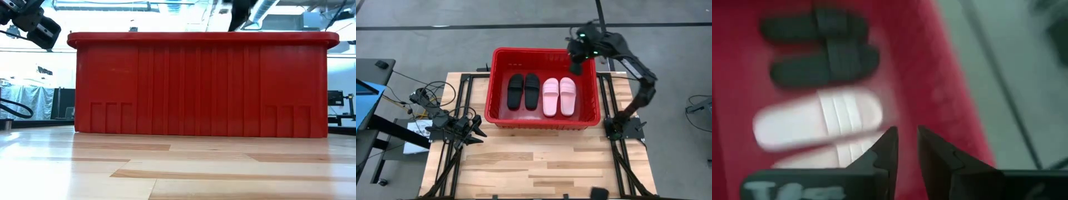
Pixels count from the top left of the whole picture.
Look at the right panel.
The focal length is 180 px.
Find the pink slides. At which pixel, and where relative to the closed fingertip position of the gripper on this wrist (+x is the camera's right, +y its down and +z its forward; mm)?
[818, 120], offset (-158, 21, 256)

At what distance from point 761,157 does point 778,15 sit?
0.305 m

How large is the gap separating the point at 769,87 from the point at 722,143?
0.435ft

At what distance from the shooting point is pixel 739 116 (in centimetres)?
35.7

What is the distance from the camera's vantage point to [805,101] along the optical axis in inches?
15.10

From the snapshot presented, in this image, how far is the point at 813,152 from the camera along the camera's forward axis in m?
0.374

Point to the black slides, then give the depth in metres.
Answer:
(824, 68), 0.386 metres

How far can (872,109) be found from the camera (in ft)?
1.311

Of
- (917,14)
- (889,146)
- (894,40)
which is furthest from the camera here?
(894,40)

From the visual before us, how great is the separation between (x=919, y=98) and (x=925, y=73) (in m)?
0.066

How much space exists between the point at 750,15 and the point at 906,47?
1.183 feet

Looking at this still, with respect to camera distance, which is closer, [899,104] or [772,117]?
[772,117]

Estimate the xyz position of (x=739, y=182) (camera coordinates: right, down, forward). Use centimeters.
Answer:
(-28.4, 15.3, 33.5)

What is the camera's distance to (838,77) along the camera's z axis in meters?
0.387

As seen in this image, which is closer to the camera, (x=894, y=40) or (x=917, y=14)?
(x=917, y=14)

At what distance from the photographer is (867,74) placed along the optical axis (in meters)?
0.414

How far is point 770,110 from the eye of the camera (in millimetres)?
369

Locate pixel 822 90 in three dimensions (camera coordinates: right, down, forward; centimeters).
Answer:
(-15.2, -2.2, 40.1)

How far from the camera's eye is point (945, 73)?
0.267m
